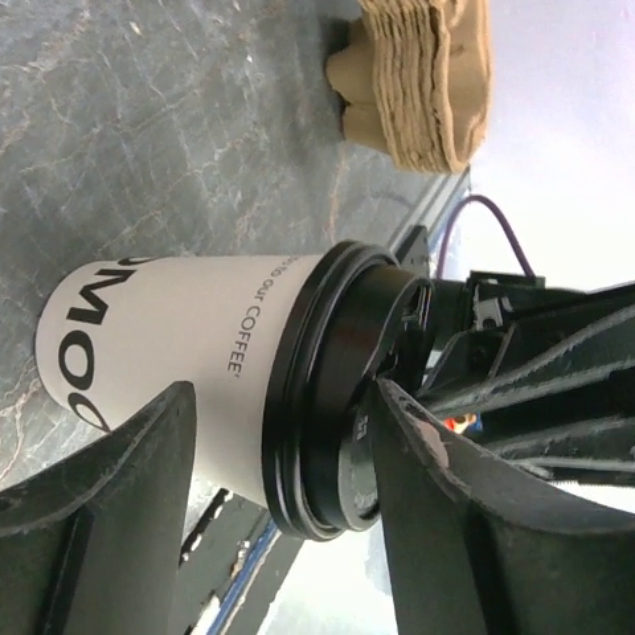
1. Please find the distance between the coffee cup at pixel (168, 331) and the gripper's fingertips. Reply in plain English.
Distance from the claw tips to the coffee cup at pixel (168, 331) is estimated at 1.6 inches.
